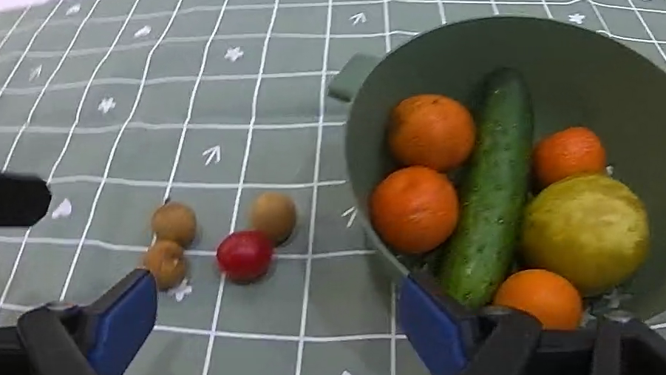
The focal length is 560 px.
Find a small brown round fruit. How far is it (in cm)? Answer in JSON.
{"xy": [273, 213], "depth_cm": 30.7}
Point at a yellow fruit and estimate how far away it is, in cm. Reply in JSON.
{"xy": [585, 230], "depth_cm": 22.8}
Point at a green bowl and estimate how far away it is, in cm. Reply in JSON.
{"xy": [582, 76], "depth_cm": 29.4}
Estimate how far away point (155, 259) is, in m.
0.30
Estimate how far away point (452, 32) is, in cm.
30.0
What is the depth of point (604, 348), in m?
0.07
